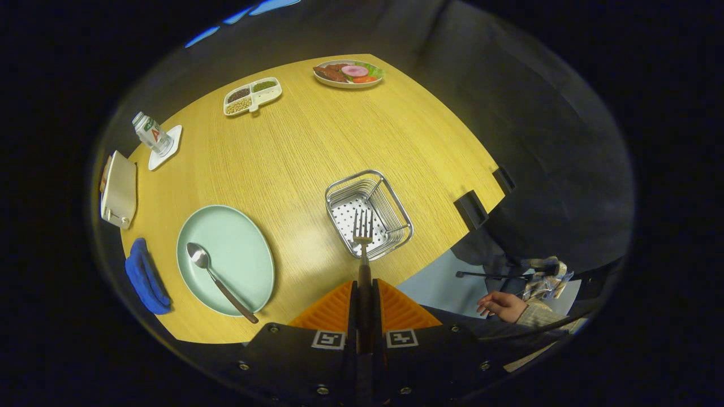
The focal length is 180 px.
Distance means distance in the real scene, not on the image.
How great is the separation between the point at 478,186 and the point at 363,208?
0.296 meters

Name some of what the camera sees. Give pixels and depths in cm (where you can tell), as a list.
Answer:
- plate (243,249): 22.8 cm
- fork (362,240)
- wire cutlery holder (396,206)
- wooden bench (294,164): 30.6 cm

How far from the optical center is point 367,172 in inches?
8.53

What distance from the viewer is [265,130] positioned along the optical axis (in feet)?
1.036

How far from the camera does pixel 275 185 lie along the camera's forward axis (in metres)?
0.286

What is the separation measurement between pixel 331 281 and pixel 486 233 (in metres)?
0.957

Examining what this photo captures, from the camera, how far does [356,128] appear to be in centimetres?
36.1

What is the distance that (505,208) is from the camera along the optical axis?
2.165ft

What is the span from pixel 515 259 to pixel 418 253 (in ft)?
3.128

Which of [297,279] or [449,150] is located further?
[449,150]

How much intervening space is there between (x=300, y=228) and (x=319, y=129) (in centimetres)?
23.6

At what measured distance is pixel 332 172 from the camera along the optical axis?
0.317 m

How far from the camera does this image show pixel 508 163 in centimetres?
53.3

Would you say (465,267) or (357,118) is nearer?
(357,118)

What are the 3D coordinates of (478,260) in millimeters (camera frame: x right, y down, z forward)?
(757, 419, 1014)

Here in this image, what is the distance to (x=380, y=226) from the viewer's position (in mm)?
291

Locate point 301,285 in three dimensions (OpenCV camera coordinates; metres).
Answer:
(-0.101, 0.139, 0.242)

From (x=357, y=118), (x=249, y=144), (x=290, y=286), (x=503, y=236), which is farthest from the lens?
(x=503, y=236)
